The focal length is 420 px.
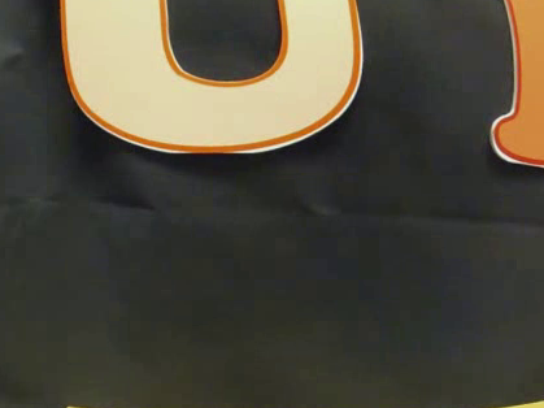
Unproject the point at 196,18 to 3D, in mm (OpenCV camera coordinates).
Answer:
(-56, -200, 353)

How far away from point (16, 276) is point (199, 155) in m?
0.244

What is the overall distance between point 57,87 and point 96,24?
8.3cm

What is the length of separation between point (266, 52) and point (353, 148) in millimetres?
128

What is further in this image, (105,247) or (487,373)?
(487,373)

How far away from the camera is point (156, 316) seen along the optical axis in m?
0.417

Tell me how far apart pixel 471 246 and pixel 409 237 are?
83mm

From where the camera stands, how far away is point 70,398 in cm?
42.0

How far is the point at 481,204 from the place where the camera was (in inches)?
16.37

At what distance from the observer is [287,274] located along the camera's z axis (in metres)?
0.418

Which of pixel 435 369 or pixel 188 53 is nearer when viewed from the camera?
pixel 188 53

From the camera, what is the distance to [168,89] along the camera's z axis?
1.190ft

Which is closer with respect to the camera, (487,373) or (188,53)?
(188,53)

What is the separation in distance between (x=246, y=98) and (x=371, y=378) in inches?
15.17

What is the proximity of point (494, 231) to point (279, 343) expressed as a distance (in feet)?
0.938

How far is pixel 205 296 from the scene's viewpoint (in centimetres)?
41.6

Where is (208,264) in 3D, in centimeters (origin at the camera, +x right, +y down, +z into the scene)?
(-6.3, 6.9, 40.9)

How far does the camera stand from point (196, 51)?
360 millimetres

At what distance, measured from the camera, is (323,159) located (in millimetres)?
394

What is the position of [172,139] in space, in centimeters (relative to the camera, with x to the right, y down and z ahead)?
(-8.9, -6.9, 37.2)

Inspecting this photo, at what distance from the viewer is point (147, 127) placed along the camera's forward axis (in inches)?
14.46
